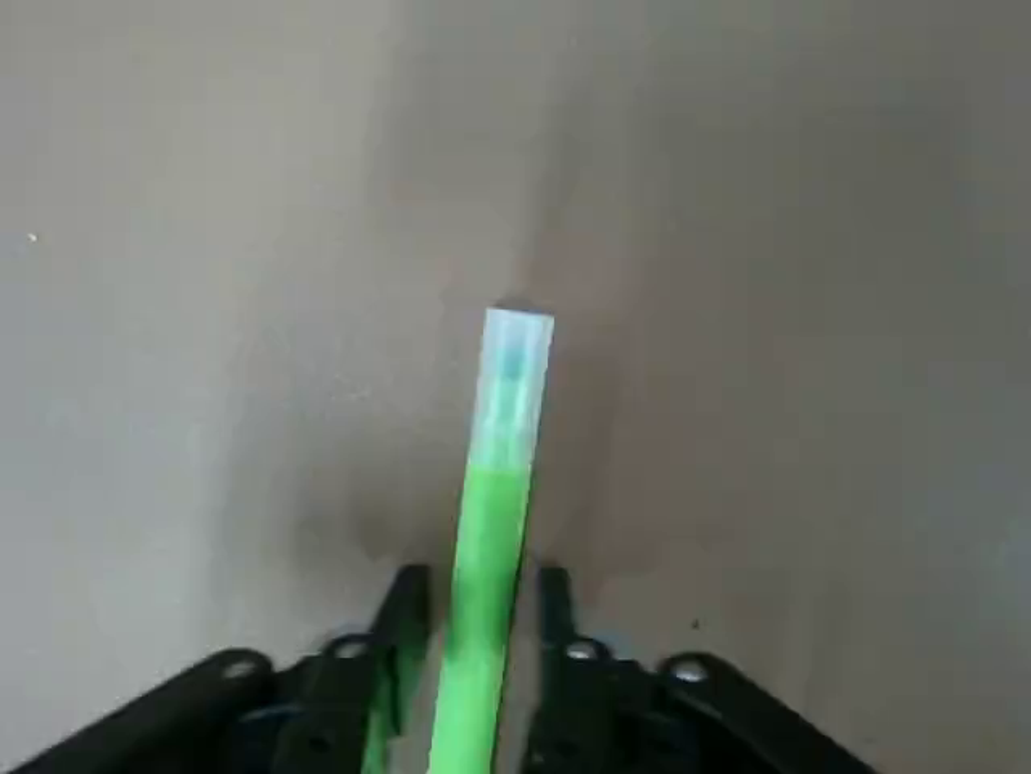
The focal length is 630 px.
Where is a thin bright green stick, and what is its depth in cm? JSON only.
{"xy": [492, 516], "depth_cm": 14.3}
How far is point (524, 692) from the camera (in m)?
0.15
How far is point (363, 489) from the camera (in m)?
0.15
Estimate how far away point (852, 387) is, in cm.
14.2
